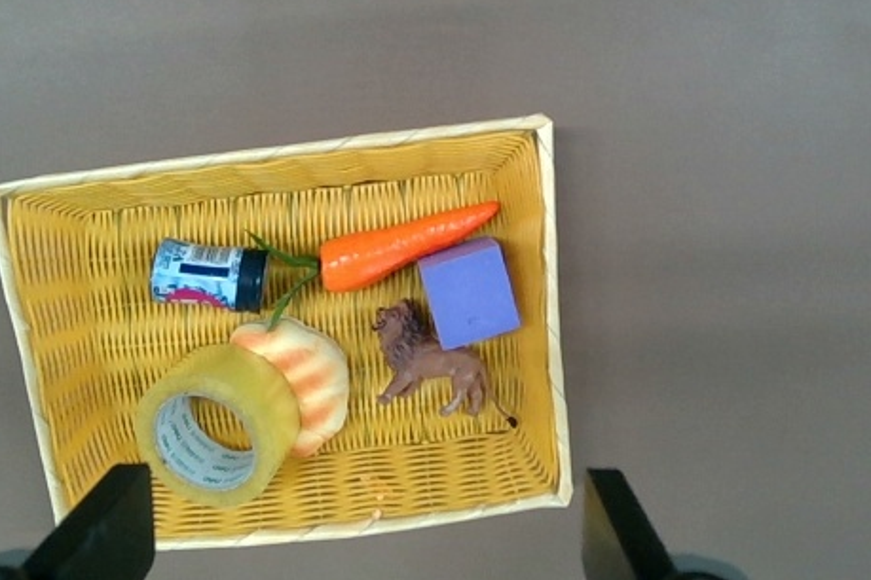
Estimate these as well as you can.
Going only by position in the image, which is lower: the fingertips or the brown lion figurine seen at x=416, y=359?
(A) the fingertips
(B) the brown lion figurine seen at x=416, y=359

(A)

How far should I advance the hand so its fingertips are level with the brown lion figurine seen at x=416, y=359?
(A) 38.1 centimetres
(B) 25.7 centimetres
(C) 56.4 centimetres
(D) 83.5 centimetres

(A)

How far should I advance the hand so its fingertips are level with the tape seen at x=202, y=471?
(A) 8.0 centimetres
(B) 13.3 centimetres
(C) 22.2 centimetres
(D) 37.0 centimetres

(D)

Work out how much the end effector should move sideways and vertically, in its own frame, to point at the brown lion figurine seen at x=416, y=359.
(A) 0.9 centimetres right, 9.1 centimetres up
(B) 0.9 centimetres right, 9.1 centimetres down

(B)

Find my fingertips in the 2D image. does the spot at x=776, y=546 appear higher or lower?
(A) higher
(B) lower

(B)

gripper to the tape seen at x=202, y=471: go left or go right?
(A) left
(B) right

(A)

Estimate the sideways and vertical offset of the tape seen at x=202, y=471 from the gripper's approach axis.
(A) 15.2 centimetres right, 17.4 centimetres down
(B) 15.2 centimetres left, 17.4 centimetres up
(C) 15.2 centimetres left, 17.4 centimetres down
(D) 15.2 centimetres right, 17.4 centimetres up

(C)

